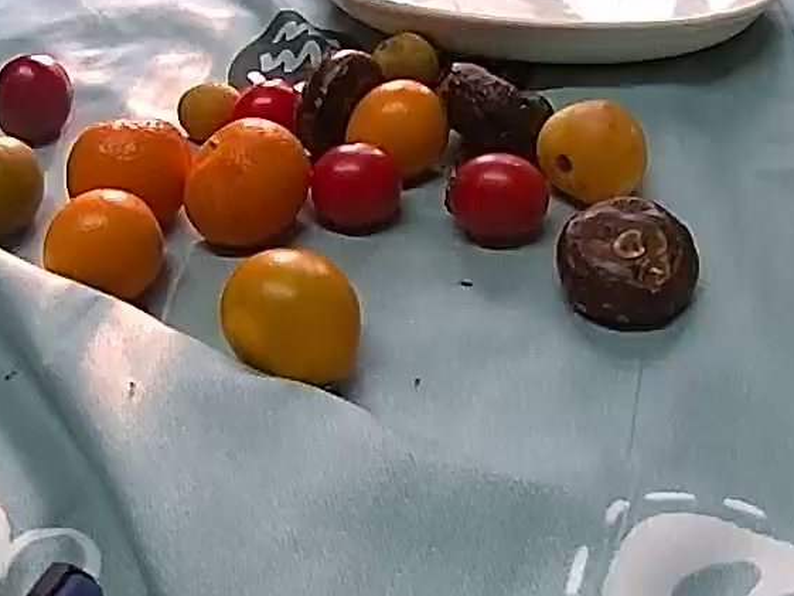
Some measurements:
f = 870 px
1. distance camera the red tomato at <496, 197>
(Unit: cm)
Approx. 27.9 cm
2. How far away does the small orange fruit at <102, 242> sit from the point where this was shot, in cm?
Approx. 24.8 cm
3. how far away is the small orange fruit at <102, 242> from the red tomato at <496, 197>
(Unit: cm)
Approx. 12.5 cm
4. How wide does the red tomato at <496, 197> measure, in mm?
Approx. 33 mm
